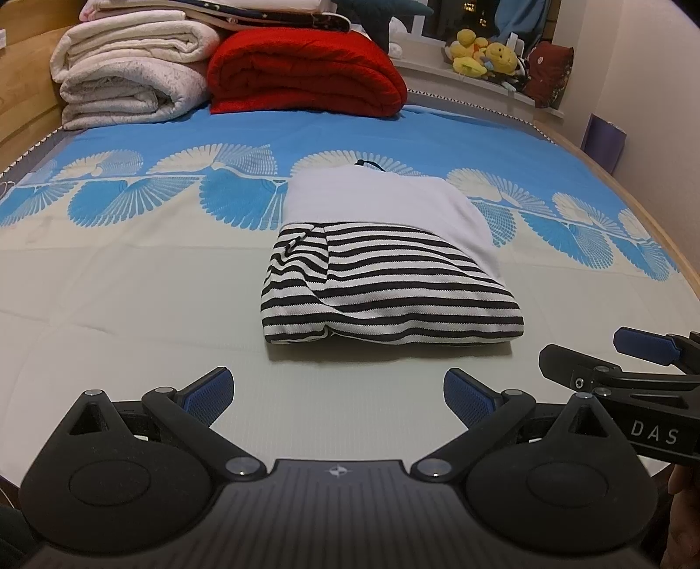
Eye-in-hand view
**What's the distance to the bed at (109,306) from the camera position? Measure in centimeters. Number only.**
30.6

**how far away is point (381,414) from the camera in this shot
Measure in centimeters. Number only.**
27.0

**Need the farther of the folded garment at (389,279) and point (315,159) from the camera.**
point (315,159)

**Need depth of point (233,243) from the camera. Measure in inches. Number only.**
15.7

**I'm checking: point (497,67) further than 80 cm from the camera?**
yes

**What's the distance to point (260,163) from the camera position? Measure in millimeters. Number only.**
562

